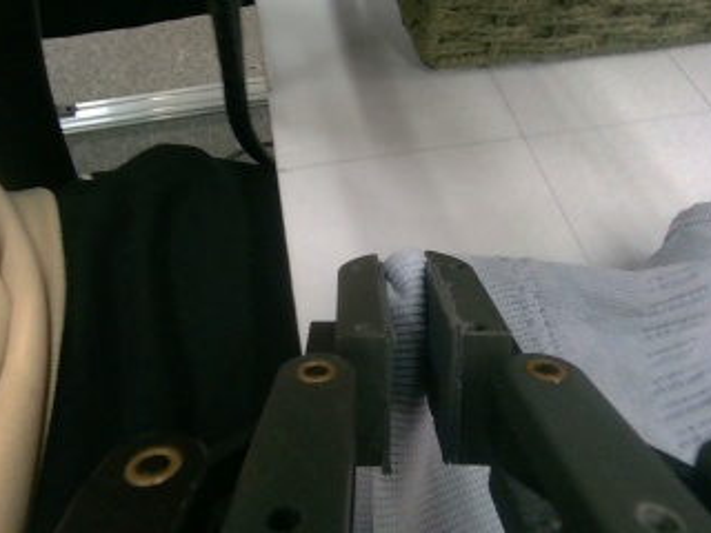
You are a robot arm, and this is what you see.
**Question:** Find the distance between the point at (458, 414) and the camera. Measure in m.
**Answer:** Roughly 0.077 meters.

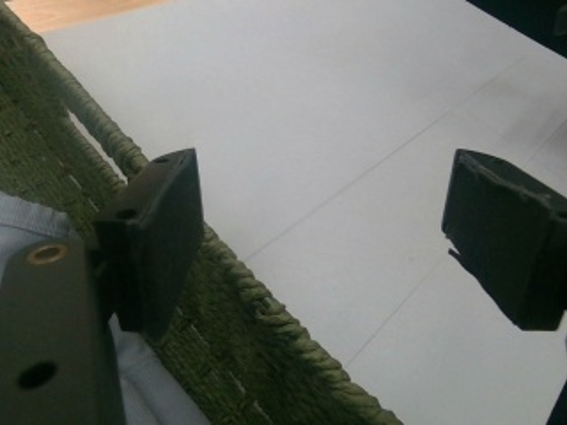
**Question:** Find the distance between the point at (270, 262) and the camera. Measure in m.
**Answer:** Roughly 0.263 meters.

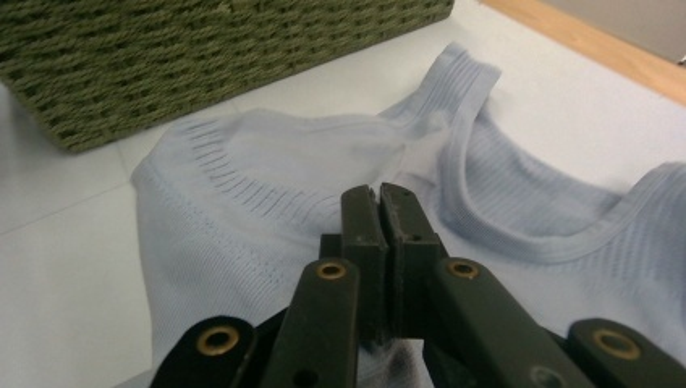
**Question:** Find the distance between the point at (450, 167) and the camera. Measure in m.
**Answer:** Roughly 0.208 meters.

